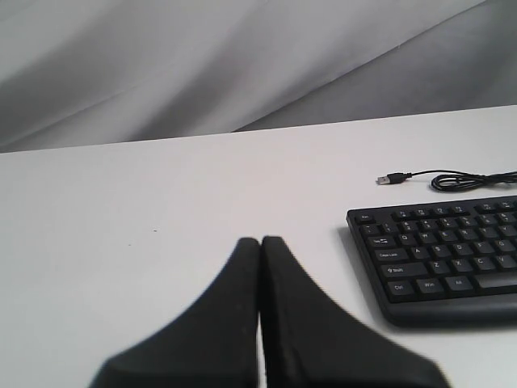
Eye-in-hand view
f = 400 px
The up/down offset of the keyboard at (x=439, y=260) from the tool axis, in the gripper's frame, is 13 cm down.
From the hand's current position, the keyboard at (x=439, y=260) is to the right.
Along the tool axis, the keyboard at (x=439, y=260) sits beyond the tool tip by 21 cm.
